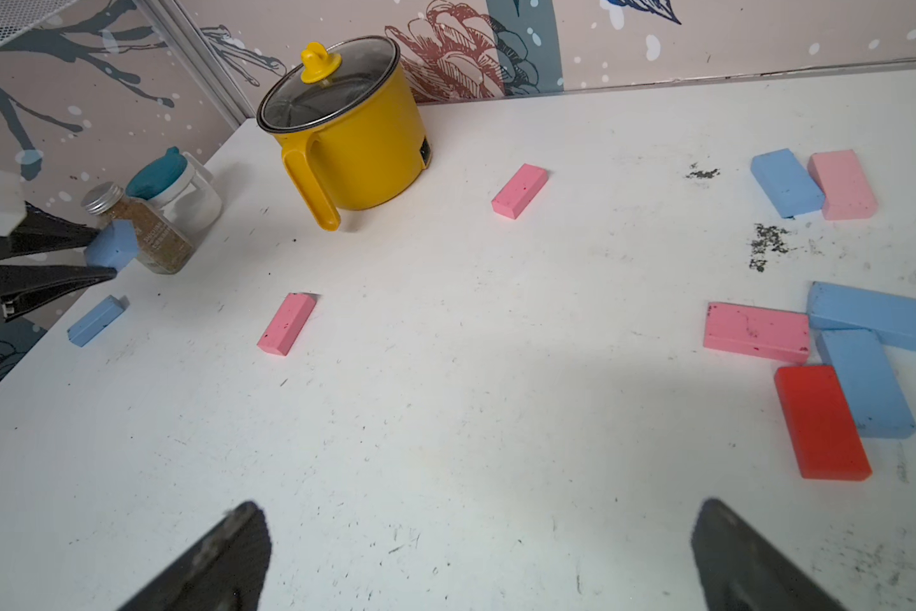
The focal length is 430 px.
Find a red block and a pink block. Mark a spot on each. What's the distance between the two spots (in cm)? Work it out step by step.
Red block: pixel (821, 422), depth ≈ 25.2 cm
Pink block: pixel (757, 331), depth ≈ 29.2 cm
Difference in the image plane ≈ 4.7 cm
Depth difference = 29.2 − 25.2 = 4.0 cm
Straight-line distance = √(difference in the image plane² + depth difference²) = √(4.7² + 4.0²) = 6.2 cm
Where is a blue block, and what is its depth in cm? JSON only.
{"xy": [868, 316], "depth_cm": 27.8}
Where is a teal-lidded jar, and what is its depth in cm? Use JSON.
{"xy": [173, 190], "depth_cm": 55.6}
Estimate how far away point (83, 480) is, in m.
0.404
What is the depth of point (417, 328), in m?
0.397
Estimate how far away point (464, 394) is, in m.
0.343
